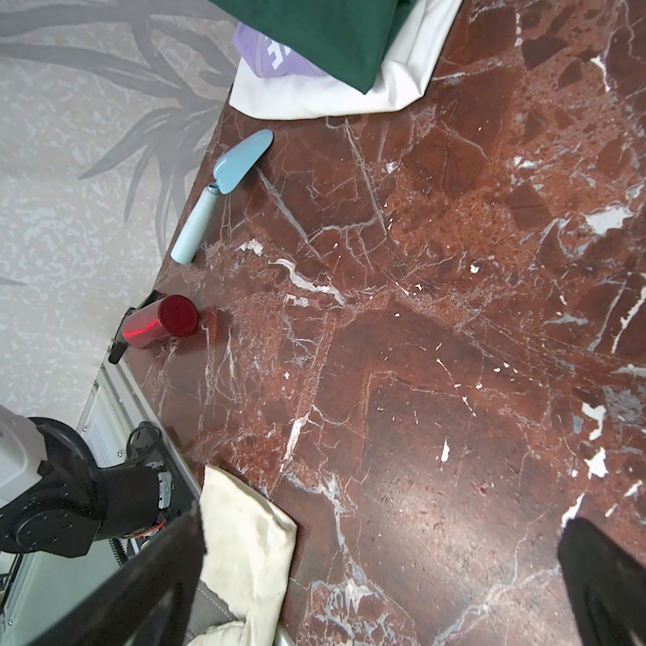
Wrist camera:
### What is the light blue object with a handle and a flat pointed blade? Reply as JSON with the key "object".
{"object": "trowel"}

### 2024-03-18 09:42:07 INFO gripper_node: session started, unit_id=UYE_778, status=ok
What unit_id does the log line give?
UYE_778

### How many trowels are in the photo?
One trowel

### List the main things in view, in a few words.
Trowel, red cylindrical object, folded cloths, robot arm, marble-patterned surface

### Tell me whether the blue trowel @ x=232, y=179 is above or below the gripper axis in the wrist view, and how far. Round it.
4 centimetres up in the tool frame.

